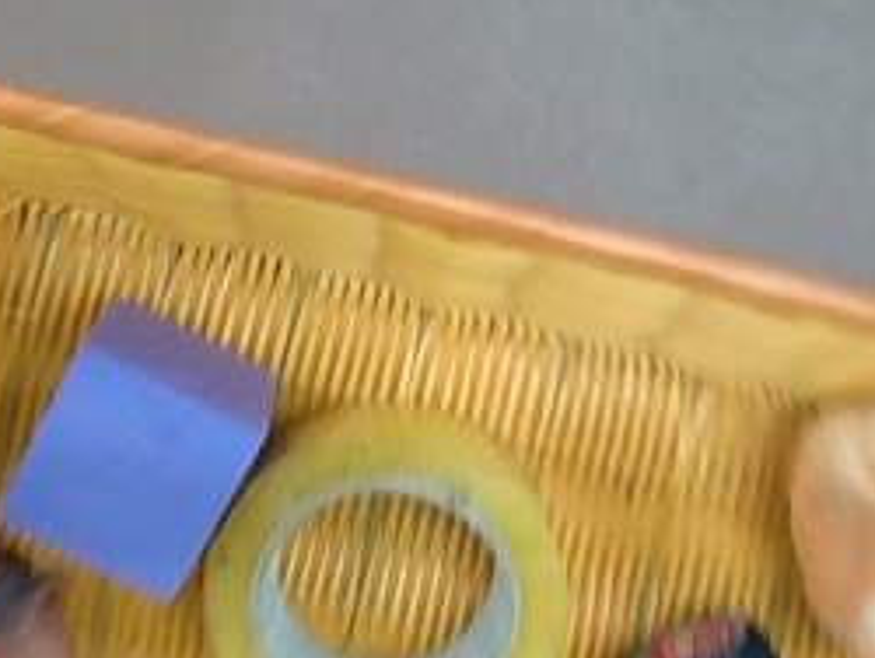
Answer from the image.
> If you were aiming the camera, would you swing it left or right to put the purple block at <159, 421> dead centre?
Left
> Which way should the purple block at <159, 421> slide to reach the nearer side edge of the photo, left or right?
Left
